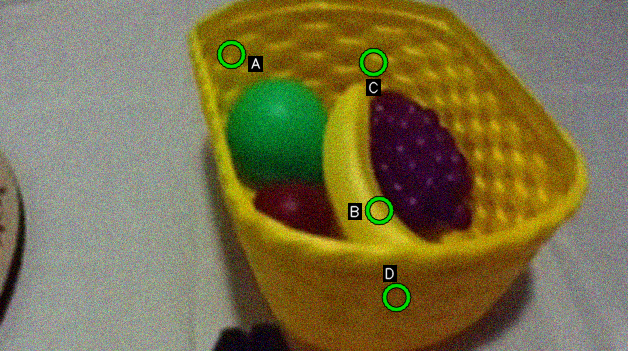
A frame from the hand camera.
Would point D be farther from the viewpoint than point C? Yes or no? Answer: no
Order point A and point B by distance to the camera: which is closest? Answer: Should be point B.
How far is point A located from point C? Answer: 0.102 meters
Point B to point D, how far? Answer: ~0.079 meters
